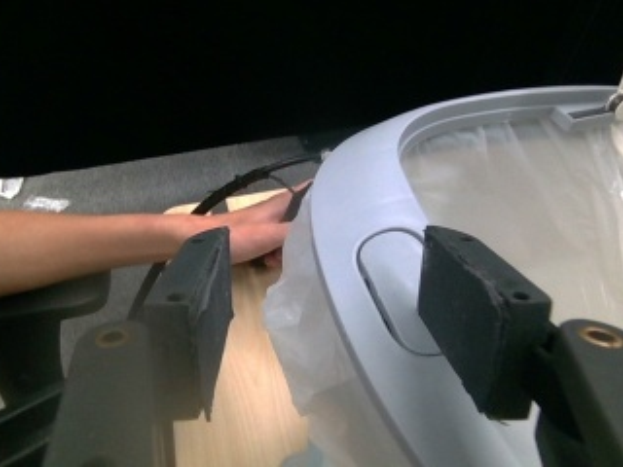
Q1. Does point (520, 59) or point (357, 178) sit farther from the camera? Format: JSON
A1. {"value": "point (520, 59)"}

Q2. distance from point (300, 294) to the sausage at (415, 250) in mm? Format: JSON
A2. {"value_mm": null}

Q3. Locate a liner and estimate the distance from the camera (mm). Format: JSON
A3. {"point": [511, 185], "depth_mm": 226}

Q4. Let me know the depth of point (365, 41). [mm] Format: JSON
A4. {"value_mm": 1298}

